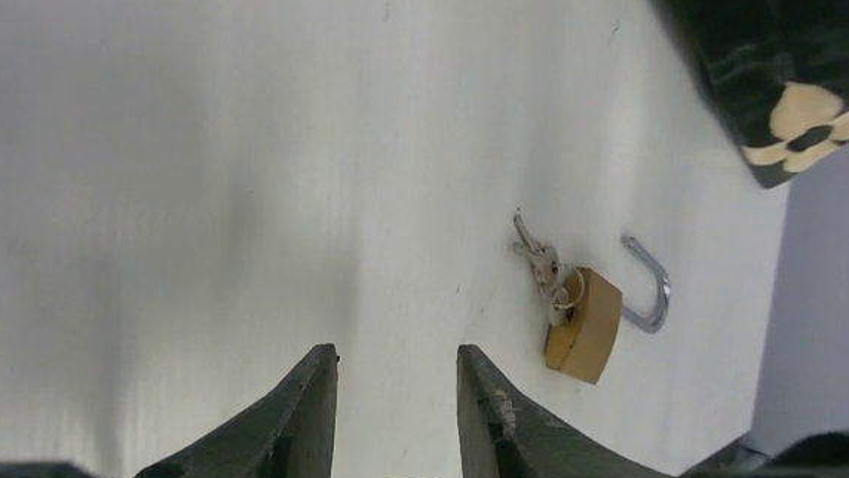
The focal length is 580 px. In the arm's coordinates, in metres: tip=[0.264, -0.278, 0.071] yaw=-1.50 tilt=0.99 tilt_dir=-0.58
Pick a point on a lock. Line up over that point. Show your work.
Lock: pixel (579, 343)
Where the gripper would land: (271, 319)
Error right in the picture ≈ 0.168 m
Error up in the picture ≈ -0.037 m
Picture right, in the arm's axes = (cos(yaw), sin(yaw)) = (cos(-1.50), sin(-1.50)) = (0.071, -0.997)
Picture up, in the arm's axes = (-sin(yaw), cos(yaw)) = (0.997, 0.071)
Move = error right · picture right + error up · picture up = 0.168 · (0.071, -0.997) + (-0.037) · (0.997, 0.071) = (-0.025, -0.170) m
Target = tip + move = (0.264, -0.278) + (-0.025, -0.170) = (0.239, -0.448) m
Distance to move = √((-0.025)² + (-0.170)²) = 0.172 m
Lined up before the move (within 0.02 m)? 0.172 ≥ 0.02, so no
